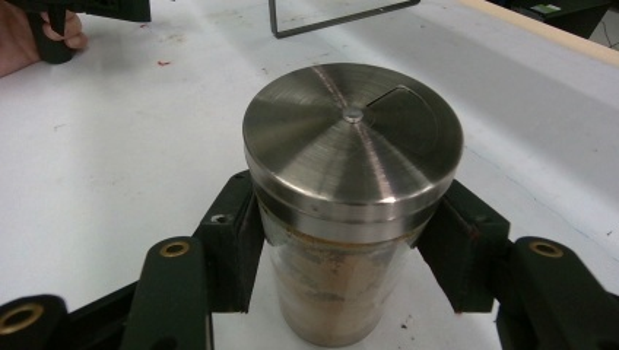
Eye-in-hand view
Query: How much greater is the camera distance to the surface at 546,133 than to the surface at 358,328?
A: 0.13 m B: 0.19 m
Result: A: 0.13 m
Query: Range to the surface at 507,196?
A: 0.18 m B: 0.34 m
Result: A: 0.18 m
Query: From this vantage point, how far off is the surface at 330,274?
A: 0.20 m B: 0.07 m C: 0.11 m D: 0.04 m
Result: B: 0.07 m
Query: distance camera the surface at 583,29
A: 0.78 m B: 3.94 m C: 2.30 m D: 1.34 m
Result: D: 1.34 m
